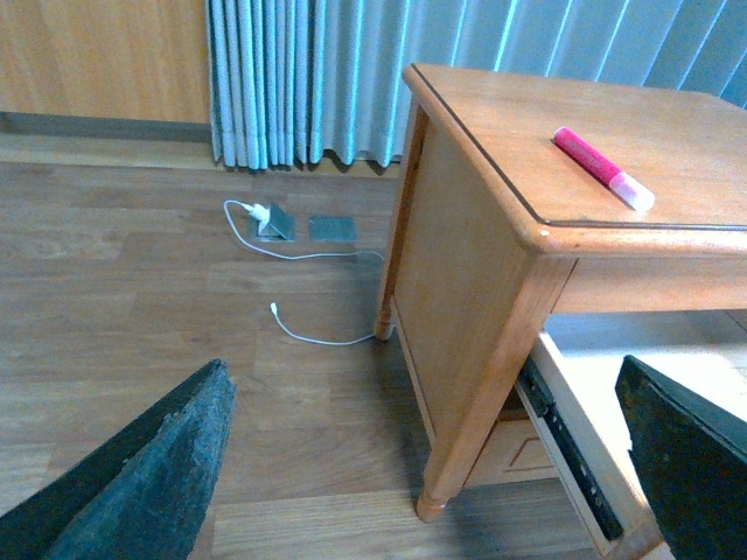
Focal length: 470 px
### To center the gripper on the marker at (600, 168), go left or right? Format: JSON
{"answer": "right"}

### Tool tip moves 70 cm along its heading. Still short of the marker at (600, 168) afterwards? Format: JSON
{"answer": false}

